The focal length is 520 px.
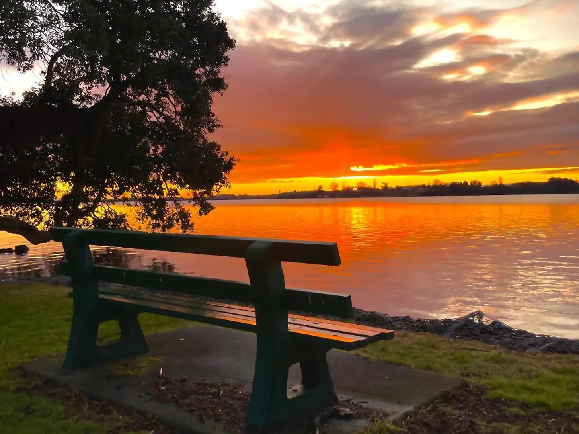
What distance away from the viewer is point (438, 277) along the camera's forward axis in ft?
57.7

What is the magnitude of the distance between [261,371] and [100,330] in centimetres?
374

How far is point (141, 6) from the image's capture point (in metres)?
10.6

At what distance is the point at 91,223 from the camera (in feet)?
42.2

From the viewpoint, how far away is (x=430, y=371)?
4470 millimetres

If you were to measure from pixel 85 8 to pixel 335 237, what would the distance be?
2681cm

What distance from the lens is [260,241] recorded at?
10.3 feet

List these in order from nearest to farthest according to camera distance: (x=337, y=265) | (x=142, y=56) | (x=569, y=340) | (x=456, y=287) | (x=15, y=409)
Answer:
(x=337, y=265)
(x=15, y=409)
(x=569, y=340)
(x=142, y=56)
(x=456, y=287)

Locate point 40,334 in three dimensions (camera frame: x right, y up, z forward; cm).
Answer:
(-300, -141, 615)

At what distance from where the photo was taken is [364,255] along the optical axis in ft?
78.9

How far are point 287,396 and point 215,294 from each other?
0.85m

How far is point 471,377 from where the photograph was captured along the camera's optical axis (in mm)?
4588

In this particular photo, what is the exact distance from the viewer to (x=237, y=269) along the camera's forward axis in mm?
21302

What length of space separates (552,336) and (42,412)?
7845 millimetres

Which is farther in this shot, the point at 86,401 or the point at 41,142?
the point at 41,142

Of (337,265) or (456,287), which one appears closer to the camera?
(337,265)

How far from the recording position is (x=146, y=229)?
14.0m

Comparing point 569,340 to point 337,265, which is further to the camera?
point 569,340

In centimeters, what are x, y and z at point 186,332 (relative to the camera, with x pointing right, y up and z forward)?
(-115, -129, 575)

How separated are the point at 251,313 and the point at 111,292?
1.70 metres

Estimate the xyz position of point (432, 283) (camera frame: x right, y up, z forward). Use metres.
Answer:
(4.49, -2.08, 16.42)

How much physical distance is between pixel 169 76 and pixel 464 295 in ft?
31.9

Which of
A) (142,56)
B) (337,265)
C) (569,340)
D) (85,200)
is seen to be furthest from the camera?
(85,200)
